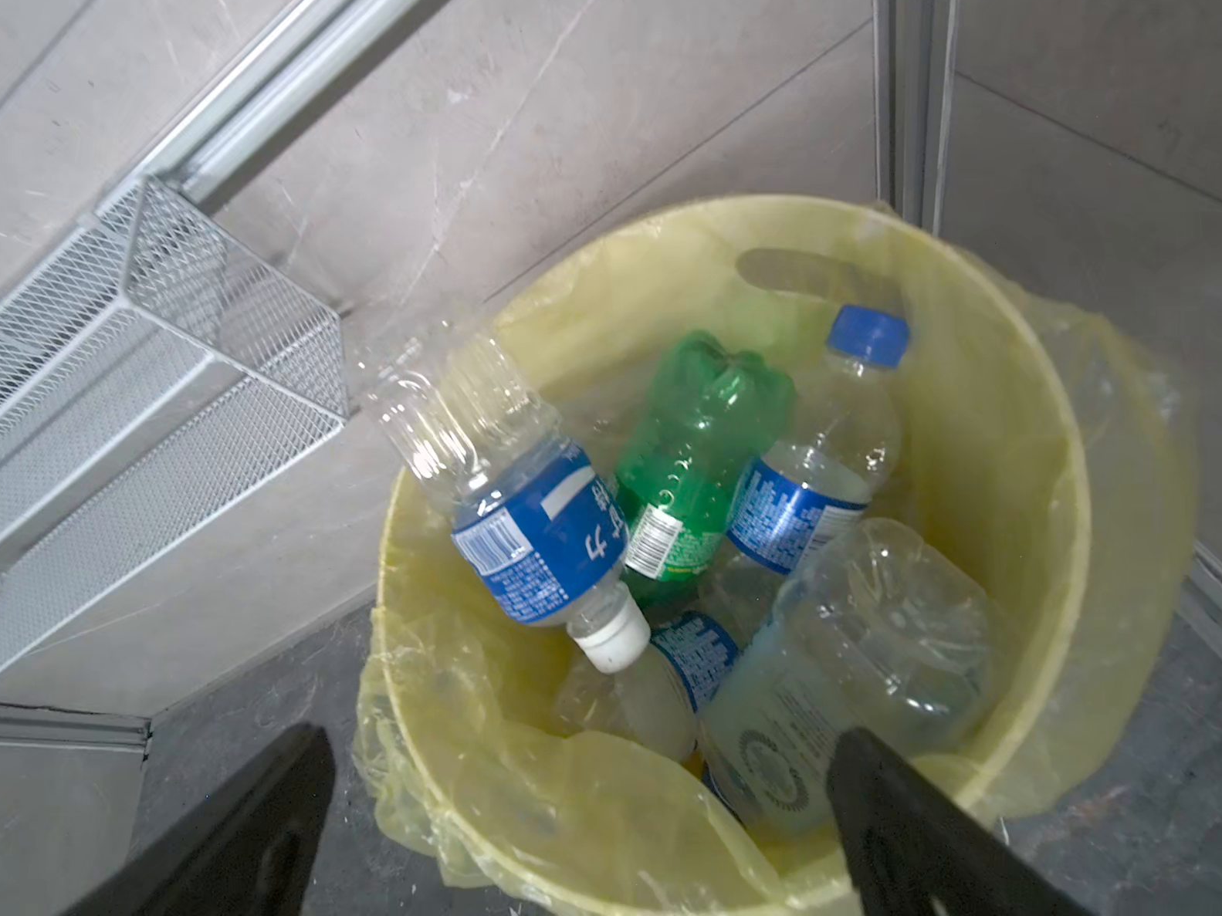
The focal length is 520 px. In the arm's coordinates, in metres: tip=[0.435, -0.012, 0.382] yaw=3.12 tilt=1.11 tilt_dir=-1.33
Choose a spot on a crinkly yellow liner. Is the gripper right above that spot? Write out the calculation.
Crinkly yellow liner: pixel (594, 799)
Going straight down, the gripper lands at: (695, 775)
Offset right in the image ≈ -0.037 m
Offset up in the image ≈ -0.004 m
Image right, in the arm's axes = (cos(yaw), sin(yaw)) = (cos(3.12), sin(3.12)) = (-1.000, 0.022)
Image up, in the arm's axes = (-sin(yaw), cos(yaw)) = (-0.022, -1.000)
Move = offset right * image right + offset up * image up = -0.037 * (-1.000, 0.022) + (-0.004) * (-0.022, -1.000) = (0.037, 0.003) m
Target = tip + move = (0.435, -0.012) + (0.037, 0.003) = (0.472, -0.009) m
Length of the move = sqrt(0.037^2 + 0.003^2) = 0.037 m
Lined up (within 0.02 m)? 0.037 >= 0.02, so no
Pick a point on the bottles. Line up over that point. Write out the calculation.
Bottles: pixel (545, 542)
Going straight down, the gripper lands at: (695, 775)
Offset right in the image ≈ -0.042 m
Offset up in the image ≈ 0.071 m
Image right, in the arm's axes = (cos(yaw), sin(yaw)) = (cos(3.12), sin(3.12)) = (-1.000, 0.022)
Image up, in the arm's axes = (-sin(yaw), cos(yaw)) = (-0.022, -1.000)
Move = offset right * image right + offset up * image up = -0.042 * (-1.000, 0.022) + 0.071 * (-0.022, -1.000) = (0.040, -0.072) m
Target = tip + move = (0.435, -0.012) + (0.040, -0.072) = (0.475, -0.084) m
Length of the move = sqrt(0.040^2 + (-0.072)^2) = 0.082 m
Lined up to begin with (within 0.02 m)? 0.082 >= 0.02, so no
